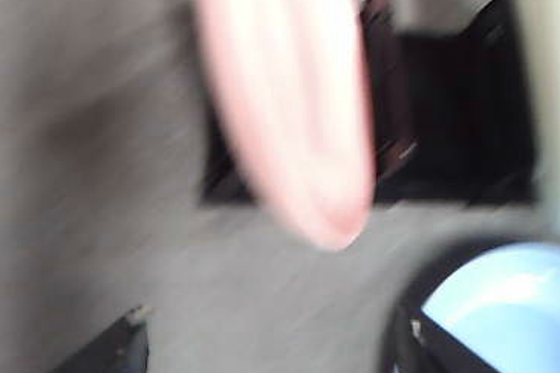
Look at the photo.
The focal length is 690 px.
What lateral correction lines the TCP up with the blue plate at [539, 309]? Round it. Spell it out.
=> sixteen centimetres right
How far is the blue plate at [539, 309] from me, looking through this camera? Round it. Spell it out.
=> forty-three centimetres
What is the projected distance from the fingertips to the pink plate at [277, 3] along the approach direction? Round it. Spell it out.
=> twenty-seven centimetres
